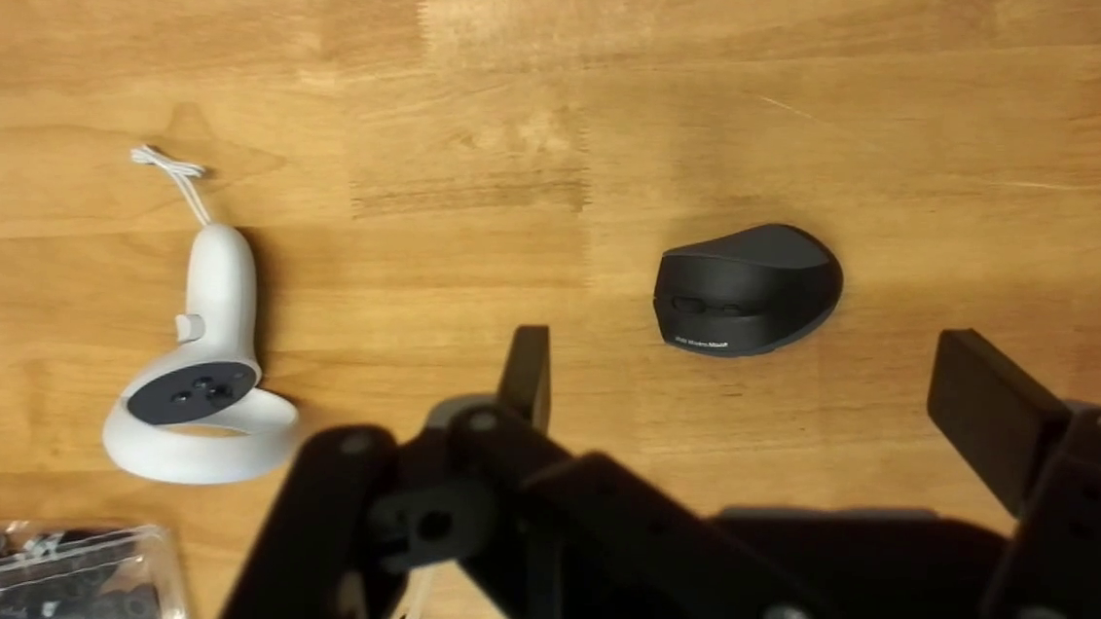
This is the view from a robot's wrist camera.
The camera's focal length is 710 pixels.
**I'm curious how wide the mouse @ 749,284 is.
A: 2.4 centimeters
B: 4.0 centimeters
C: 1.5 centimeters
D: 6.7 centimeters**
D

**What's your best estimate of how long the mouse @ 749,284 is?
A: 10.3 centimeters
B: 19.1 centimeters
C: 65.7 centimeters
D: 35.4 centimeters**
A

